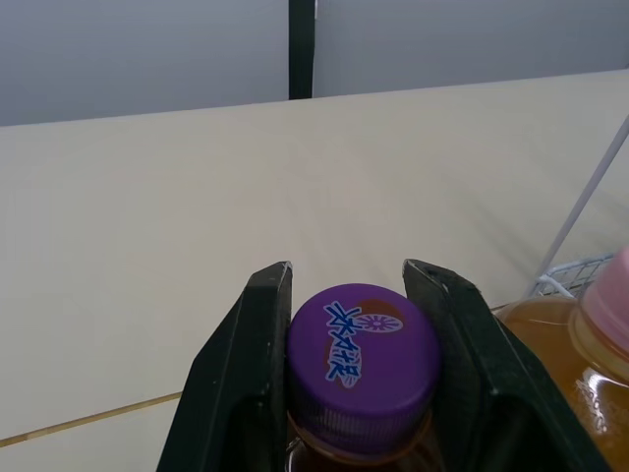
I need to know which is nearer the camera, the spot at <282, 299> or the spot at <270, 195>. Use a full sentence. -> Of the spot at <282, 299> and the spot at <270, 195>, nearest the camera position is the spot at <282, 299>.
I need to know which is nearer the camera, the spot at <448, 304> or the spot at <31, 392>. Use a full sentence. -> Of the spot at <448, 304> and the spot at <31, 392>, nearest the camera position is the spot at <448, 304>.
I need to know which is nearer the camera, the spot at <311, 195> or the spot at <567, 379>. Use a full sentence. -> Of the spot at <311, 195> and the spot at <567, 379>, nearest the camera position is the spot at <567, 379>.
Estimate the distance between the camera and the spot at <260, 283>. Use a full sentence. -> The camera's distance to the spot at <260, 283> comes out to 8.0 cm.
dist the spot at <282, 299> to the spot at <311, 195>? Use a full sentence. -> As the crow flies, the spot at <282, 299> to the spot at <311, 195> is 29.4 cm.
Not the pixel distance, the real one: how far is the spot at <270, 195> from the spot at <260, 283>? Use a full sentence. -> The real-world distance between the spot at <270, 195> and the spot at <260, 283> is approximately 29.1 cm.
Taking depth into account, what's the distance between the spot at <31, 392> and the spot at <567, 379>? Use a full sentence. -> The direct distance between the spot at <31, 392> and the spot at <567, 379> works out to 25.6 cm.
